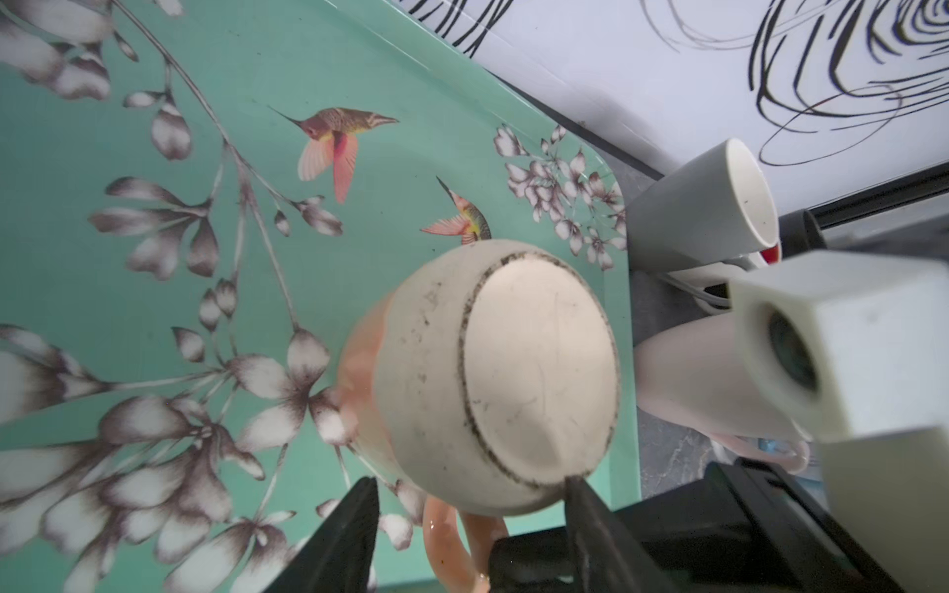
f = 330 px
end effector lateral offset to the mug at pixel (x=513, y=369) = Right 12 millimetres
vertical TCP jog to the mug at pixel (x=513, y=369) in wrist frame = Up 27 millimetres
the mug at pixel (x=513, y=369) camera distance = 97 millimetres
